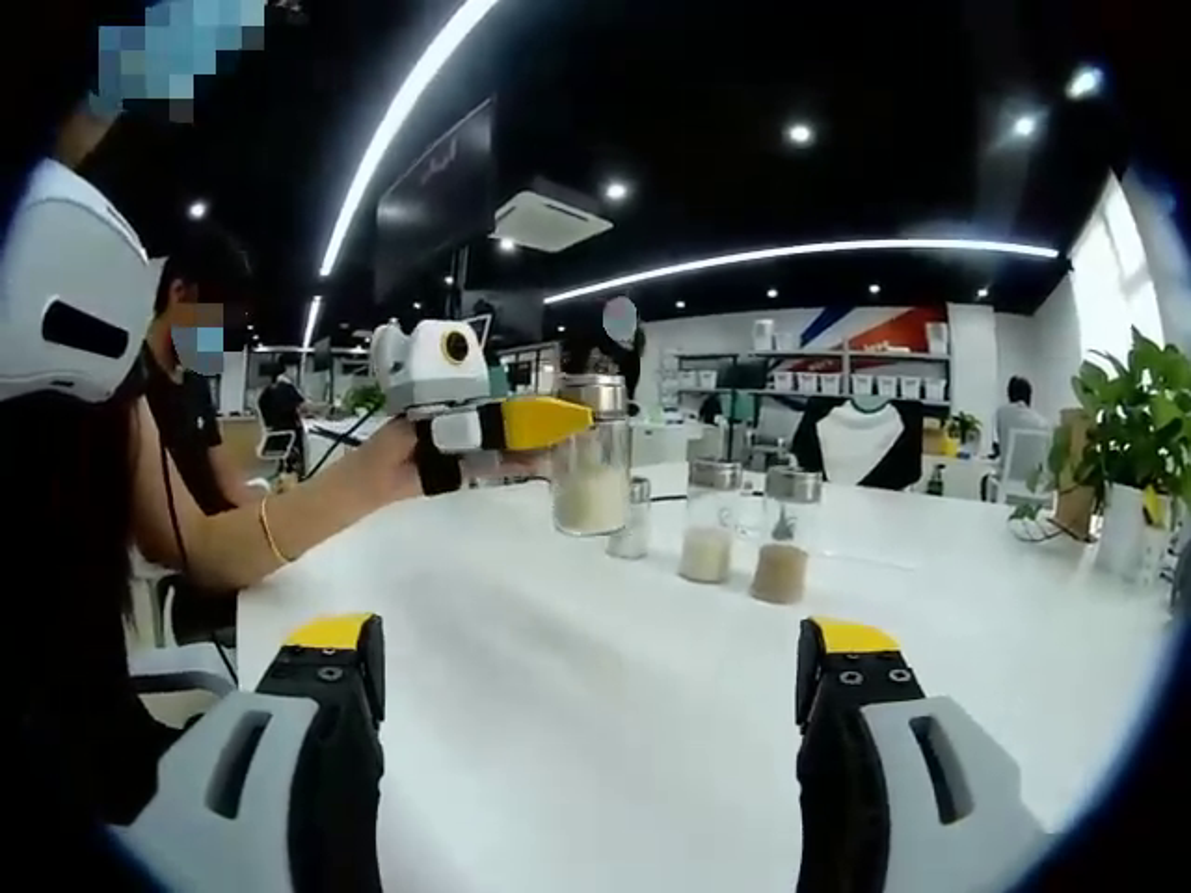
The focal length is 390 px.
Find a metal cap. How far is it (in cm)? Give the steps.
Pixel: (598, 391)
Edges: (559, 397), (626, 397)
Size in pixels = 626 - 559 = 67 px
Physical size: about 3.7 cm
Depth = focal length * physical size / size in pixels = 390 * 3.7 / 67 = 21.5 cm
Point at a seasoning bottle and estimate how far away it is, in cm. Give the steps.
Pixel: (713, 484)
Edges: (687, 519), (736, 524)
Size in pixels = sqrt((736 - 687)^2 + (524 - 519)^2) = 49 px
Physical size: about 4.8 cm
Depth = focal length * physical size / size in pixels = 390 * 4.8 / 49 = 38.2 cm
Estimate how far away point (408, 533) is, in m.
0.477
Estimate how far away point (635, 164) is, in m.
2.535
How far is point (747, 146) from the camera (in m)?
2.081
